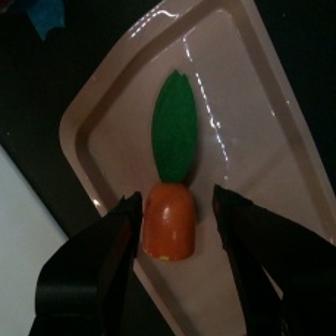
<question>Measure how far the point at [78, 220] and the point at [286, 84] are from each other.
[1] 36.8 cm
[2] 17.3 cm
[3] 78.2 cm</question>
<answer>[2]</answer>
<question>What is the distance between the camera and the point at [179, 206]?
[1] 28.5 cm
[2] 14.7 cm</question>
<answer>[2]</answer>
<question>what is distance of the plate @ [257, 104] to the camera
[1] 36.7 cm
[2] 16.8 cm
[3] 7.7 cm</question>
<answer>[2]</answer>
<question>The point at [78, 220] — depth?
[1] 11.5 cm
[2] 18.4 cm
[3] 29.4 cm</question>
<answer>[2]</answer>
<question>Could you tell me how far apart the plate @ [257, 104] and the point at [3, 201] really are?
[1] 41.4 cm
[2] 20.4 cm</question>
<answer>[2]</answer>
<question>Estimate how far from the lens the point at [286, 84] is.
[1] 11.2 cm
[2] 15.9 cm</question>
<answer>[2]</answer>
